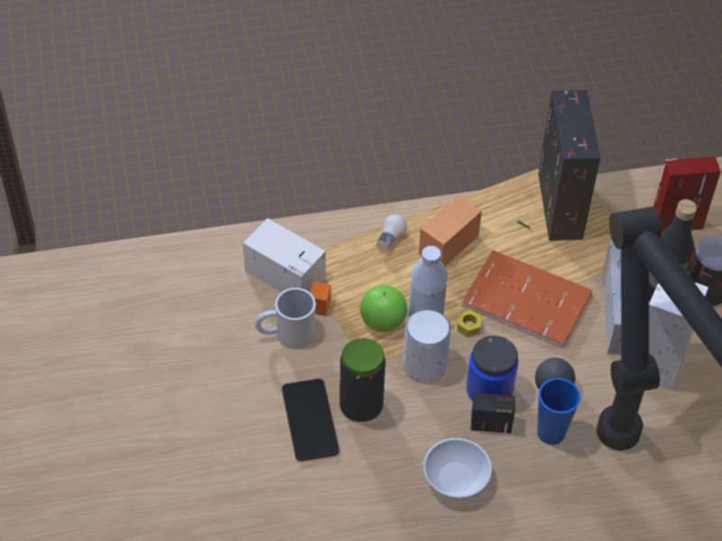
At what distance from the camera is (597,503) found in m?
2.28

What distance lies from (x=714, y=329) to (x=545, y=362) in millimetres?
389

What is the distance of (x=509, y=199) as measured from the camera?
8.754 feet

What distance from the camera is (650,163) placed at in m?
3.98

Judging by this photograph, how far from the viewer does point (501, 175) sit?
12.949 ft

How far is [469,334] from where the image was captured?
246.8 centimetres

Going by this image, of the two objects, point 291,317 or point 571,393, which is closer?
point 571,393

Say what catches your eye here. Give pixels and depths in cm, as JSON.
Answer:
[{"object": "nut", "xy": [469, 317], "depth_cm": 248.6}, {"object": "box", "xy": [451, 229], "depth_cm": 252.8}]

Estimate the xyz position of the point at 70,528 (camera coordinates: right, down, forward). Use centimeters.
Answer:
(-44.7, 39.8, 223.7)

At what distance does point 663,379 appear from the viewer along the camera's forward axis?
2400mm

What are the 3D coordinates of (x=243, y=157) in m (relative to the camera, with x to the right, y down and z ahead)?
(-0.322, -0.310, 3.972)

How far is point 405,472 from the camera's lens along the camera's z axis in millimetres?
2308

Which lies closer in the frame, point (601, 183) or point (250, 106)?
point (601, 183)

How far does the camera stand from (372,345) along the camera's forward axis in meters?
2.28

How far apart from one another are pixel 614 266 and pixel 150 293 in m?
0.80

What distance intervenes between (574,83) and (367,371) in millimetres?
2129

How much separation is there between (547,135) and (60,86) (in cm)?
196.1

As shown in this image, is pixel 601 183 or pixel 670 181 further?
pixel 601 183
